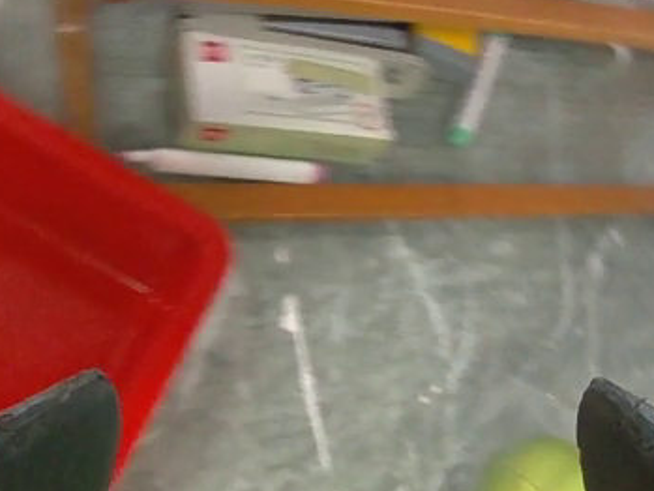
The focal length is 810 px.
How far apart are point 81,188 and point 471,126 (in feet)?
0.83

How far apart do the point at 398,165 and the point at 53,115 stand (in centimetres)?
20.3

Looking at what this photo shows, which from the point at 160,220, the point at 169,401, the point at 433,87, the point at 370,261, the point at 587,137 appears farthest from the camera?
the point at 587,137

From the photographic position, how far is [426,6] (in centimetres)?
35.6

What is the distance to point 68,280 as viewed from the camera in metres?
0.41

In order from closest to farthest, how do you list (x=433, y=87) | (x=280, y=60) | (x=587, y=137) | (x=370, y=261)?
(x=280, y=60), (x=370, y=261), (x=433, y=87), (x=587, y=137)

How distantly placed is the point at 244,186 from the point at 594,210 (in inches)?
9.87

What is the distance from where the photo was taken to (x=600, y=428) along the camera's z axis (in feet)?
0.42

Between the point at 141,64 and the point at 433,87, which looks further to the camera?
the point at 433,87

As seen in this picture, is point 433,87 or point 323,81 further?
point 433,87

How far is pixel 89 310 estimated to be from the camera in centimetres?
40.9

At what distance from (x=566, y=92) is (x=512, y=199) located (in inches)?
5.11

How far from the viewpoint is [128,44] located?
1.539 feet

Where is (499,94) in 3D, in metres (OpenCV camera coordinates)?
(0.122, -0.106, 0.571)

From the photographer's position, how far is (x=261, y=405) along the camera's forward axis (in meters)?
0.43

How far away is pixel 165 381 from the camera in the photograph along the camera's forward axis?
33.8 centimetres

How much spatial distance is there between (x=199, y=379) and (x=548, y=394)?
223 mm

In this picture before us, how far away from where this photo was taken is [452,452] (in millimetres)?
463

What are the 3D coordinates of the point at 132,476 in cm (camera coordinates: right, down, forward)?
(-9.4, 11.3, 39.4)

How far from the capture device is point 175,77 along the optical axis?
1.474 ft

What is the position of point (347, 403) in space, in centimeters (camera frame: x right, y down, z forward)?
(1.2, 8.9, 44.9)

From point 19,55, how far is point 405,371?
0.901ft

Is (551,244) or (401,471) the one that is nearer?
(401,471)
